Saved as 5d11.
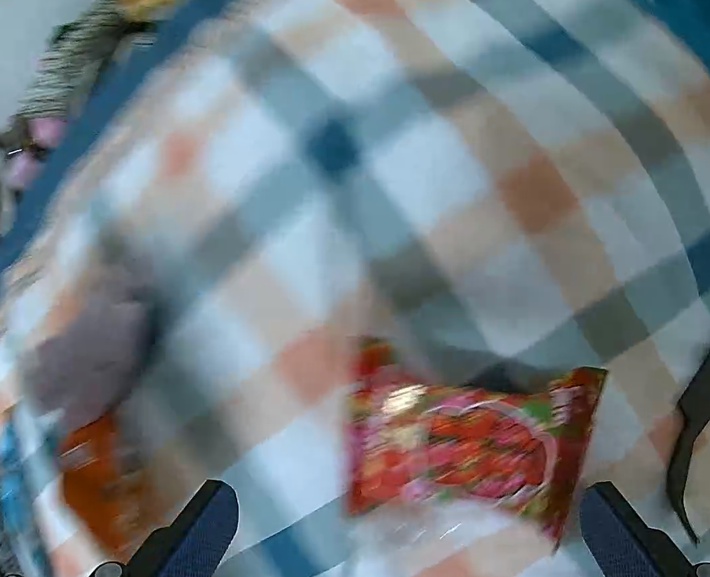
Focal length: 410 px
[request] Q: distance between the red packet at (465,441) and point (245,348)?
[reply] 9.7 centimeters
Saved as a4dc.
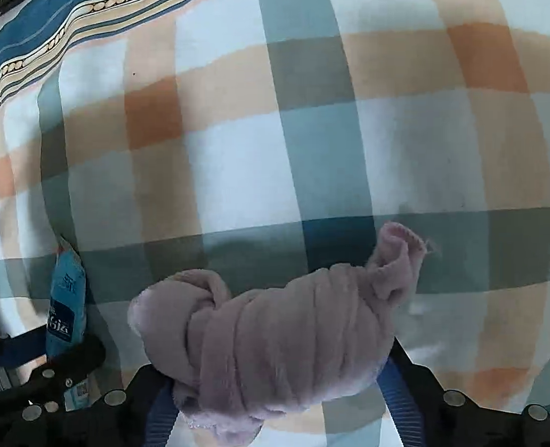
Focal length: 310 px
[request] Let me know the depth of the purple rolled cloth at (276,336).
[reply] 8.5 centimeters
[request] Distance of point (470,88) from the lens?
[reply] 8.4 centimeters
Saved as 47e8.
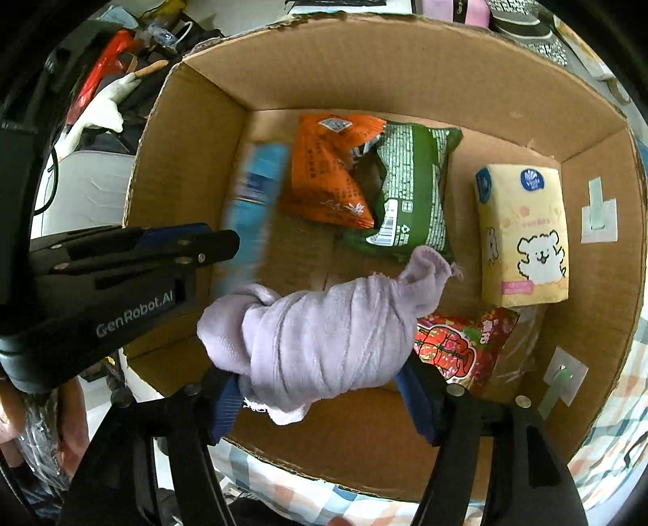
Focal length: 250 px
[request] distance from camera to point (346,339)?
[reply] 8.6 centimeters
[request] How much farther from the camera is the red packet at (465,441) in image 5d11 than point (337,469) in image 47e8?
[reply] 3.1 centimeters
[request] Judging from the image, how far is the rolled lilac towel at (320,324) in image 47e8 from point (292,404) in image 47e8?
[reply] 3.4 centimeters
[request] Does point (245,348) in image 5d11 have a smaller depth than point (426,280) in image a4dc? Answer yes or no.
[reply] no
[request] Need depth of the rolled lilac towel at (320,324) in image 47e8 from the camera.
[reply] 8.8 centimeters
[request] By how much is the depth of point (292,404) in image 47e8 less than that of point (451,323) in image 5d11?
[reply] 7.3 centimeters
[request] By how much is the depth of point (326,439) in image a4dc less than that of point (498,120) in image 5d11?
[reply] 3.7 centimeters
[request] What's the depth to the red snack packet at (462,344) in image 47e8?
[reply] 14.5 centimeters
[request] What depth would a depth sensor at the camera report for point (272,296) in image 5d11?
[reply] 16.9 centimeters
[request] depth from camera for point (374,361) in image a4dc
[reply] 8.4 centimeters
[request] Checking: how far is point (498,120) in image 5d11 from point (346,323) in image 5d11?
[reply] 10.6 centimeters
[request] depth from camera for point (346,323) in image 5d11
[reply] 16.4 centimeters
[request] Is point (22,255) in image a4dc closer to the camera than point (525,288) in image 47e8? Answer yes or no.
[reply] no
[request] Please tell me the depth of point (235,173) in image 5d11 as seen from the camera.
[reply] 17.9 centimeters
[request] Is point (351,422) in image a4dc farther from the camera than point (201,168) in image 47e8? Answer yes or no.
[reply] no
